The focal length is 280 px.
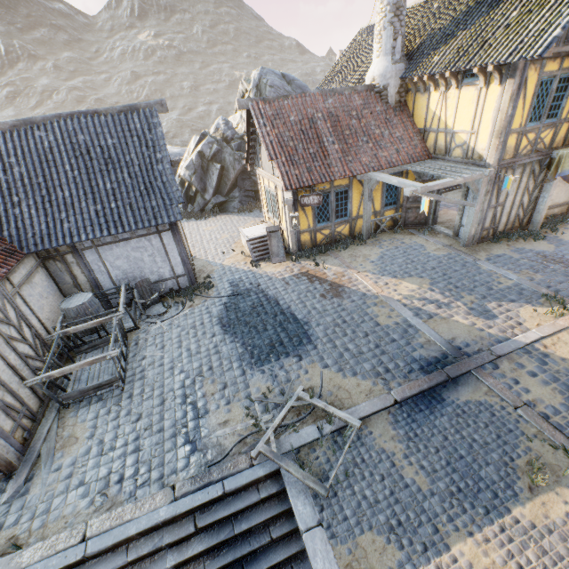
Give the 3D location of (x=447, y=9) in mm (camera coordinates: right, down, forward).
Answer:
(6509, -10979, 11352)

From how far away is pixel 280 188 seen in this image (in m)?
10.4

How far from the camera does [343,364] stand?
7098 mm

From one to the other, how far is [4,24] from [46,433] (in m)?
102

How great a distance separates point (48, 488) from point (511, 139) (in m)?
15.3

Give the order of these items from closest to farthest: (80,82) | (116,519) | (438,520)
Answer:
(438,520), (116,519), (80,82)

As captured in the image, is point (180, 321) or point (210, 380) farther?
point (180, 321)

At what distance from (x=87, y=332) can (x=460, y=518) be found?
10309 millimetres

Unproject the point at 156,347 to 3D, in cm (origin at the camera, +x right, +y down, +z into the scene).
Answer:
(-378, 186, 844)

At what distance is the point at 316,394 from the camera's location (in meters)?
6.49

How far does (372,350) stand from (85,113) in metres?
10.9

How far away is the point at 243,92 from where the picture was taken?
59.3ft

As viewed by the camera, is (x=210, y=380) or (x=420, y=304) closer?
(x=210, y=380)

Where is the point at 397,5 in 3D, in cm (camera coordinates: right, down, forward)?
(422, -1039, 1060)

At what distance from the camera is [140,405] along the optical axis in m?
6.77

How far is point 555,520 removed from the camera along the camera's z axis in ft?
14.0

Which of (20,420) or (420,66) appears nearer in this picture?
(20,420)

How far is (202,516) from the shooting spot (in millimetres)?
4914

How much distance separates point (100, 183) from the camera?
853 centimetres

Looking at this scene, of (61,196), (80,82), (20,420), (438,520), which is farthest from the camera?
(80,82)

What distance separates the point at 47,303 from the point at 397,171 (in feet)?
43.2

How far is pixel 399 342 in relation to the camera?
750 centimetres

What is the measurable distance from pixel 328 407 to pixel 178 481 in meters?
3.17
